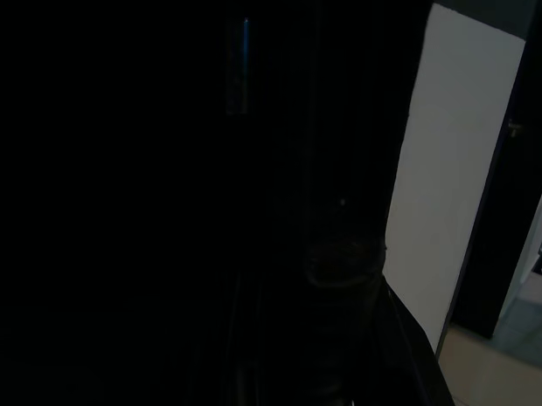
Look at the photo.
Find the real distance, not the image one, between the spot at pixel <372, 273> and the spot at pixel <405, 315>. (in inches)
0.5

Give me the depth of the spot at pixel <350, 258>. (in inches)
2.7

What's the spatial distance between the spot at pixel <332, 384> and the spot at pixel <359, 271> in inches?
1.0

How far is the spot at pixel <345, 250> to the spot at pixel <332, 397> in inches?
1.3

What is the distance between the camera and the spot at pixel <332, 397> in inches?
2.9

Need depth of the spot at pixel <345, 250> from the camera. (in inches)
2.7

